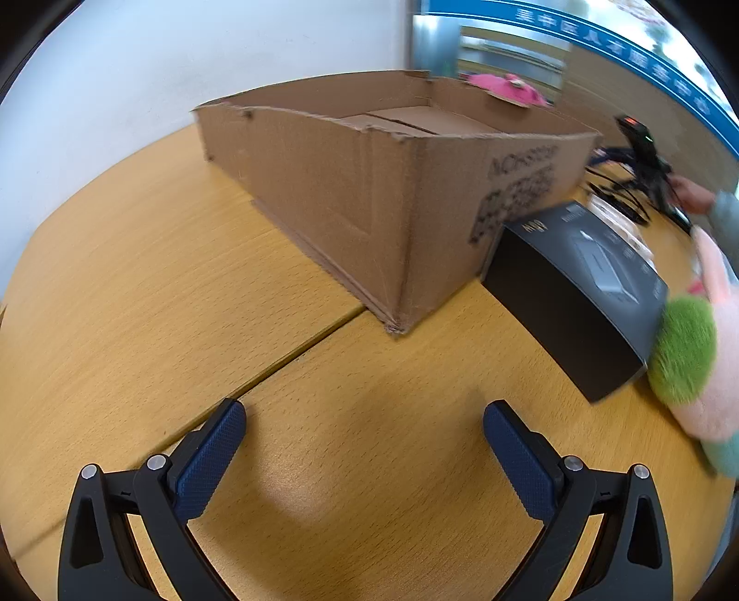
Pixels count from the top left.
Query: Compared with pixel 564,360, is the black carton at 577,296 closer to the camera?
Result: Yes.
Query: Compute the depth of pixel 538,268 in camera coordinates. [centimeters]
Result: 11.6 centimeters or so.
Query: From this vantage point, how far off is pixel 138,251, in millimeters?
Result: That's 186 millimeters.
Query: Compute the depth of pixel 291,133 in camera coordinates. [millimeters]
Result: Maybe 109 millimeters.
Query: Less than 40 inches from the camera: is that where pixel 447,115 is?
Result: Yes.
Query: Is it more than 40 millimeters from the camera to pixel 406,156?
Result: Yes.
